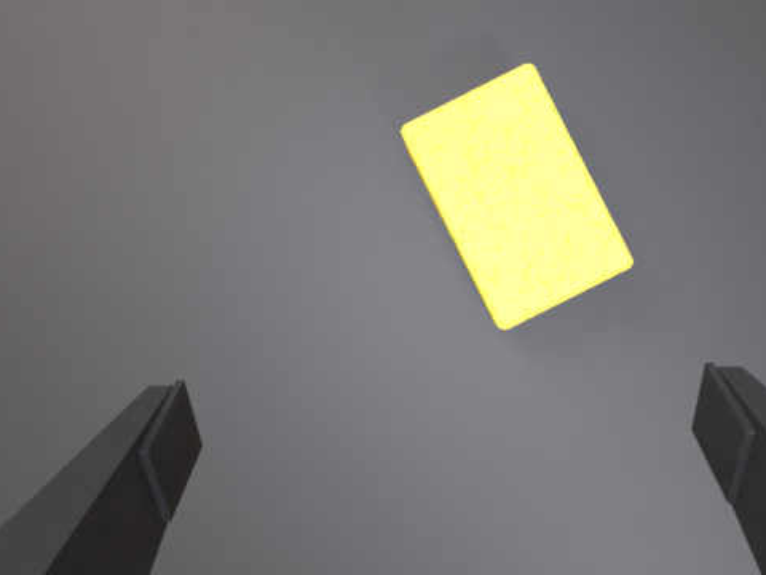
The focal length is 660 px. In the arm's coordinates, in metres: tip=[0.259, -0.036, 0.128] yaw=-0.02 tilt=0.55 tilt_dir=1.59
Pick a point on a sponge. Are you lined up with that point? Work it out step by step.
Sponge: pixel (516, 197)
Spot straight below the gripper: (452, 348)
Gap right in the image ≈ 0.026 m
Gap up in the image ≈ 0.058 m
Image right, in the arm's axes = (cos(yaw), sin(yaw)) = (cos(-0.02), sin(-0.02)) = (1.000, -0.020)
Image up, in the arm's axes = (-sin(yaw), cos(yaw)) = (0.020, 1.000)
Move = gap right × image right + gap up × image up = 0.026 × (1.000, -0.020) + 0.058 × (0.020, 1.000) = (0.027, 0.057) m
New position = tip + move = (0.259, -0.036) + (0.027, 0.057) = (0.286, 0.021) m
Length of the move = √(0.027² + 0.057²) = 0.063 m
Lined up (within 0.02 m)? 0.063 ≥ 0.02, so no
